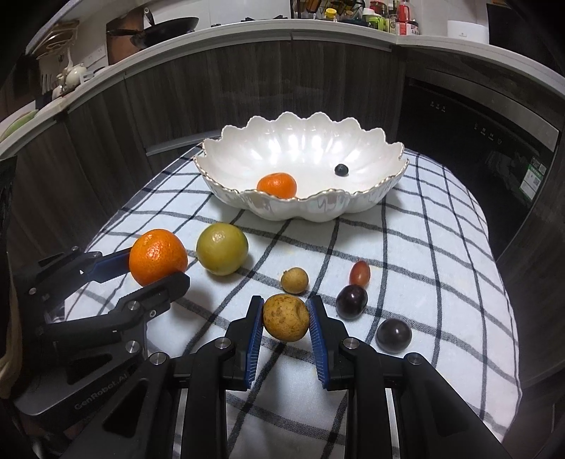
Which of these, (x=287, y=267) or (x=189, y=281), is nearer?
(x=189, y=281)

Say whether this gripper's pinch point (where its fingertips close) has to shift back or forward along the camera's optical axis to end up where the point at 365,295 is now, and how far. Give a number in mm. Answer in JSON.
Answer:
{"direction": "forward", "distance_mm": 31}

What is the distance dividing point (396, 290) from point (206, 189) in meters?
0.289

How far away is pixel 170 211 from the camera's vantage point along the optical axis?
0.916ft

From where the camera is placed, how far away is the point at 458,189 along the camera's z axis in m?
0.292

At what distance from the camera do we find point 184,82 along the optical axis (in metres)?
0.522

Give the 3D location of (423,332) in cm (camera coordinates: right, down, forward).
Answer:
(11.8, 7.6, 14.8)

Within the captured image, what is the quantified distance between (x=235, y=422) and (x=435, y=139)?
77.6 cm

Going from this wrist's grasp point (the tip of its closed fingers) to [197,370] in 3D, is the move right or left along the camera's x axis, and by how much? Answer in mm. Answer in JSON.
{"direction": "left", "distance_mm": 32}

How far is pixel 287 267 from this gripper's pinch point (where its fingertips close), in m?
0.081

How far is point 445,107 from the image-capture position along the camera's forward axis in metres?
0.404

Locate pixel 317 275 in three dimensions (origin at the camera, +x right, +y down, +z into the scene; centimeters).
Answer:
(2.9, 3.0, 20.2)

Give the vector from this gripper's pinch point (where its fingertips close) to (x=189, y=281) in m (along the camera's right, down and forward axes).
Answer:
(-0.066, -0.011, 0.006)

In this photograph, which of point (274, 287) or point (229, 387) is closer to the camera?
point (229, 387)

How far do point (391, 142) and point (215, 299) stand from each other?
888mm

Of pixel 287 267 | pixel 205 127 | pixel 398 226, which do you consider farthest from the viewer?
pixel 205 127

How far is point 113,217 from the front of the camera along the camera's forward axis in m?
0.275

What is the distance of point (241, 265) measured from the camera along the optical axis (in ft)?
0.697

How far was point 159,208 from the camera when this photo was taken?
0.939ft

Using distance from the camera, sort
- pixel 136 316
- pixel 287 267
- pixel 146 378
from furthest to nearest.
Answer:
pixel 287 267
pixel 136 316
pixel 146 378

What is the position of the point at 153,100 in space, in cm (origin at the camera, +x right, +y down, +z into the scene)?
(-46.6, -50.3, 53.8)

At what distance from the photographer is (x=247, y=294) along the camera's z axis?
0.621ft

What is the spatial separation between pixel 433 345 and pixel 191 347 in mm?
202

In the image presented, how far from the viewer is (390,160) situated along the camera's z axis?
26.2 centimetres

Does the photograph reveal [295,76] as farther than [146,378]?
Yes

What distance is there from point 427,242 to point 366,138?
0.203 metres

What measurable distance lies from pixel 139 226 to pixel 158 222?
1.29 inches
